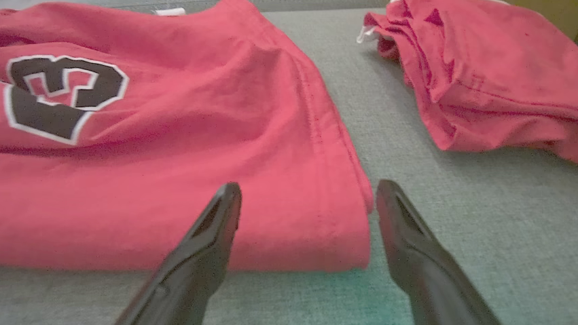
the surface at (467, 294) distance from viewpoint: 6.5cm
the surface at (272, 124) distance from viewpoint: 18.6cm
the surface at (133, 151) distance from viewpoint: 17.4cm
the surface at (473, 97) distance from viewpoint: 16.3cm
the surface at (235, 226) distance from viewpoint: 10.1cm
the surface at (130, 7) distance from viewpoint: 51.1cm
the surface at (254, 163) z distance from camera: 16.5cm
